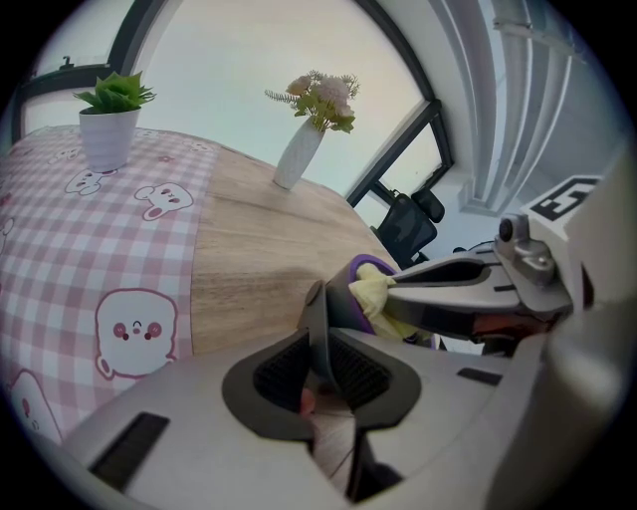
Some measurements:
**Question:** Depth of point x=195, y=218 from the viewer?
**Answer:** 17.0 centimetres

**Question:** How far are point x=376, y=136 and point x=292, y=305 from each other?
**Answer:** 129.0 centimetres

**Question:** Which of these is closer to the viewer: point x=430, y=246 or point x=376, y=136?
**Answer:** point x=376, y=136

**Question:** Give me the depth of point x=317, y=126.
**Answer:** 29.4 centimetres

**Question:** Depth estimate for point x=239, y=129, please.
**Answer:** 60.8 centimetres

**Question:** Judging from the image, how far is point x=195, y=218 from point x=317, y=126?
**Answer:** 33.1 centimetres

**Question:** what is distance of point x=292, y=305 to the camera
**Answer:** 17.9 centimetres

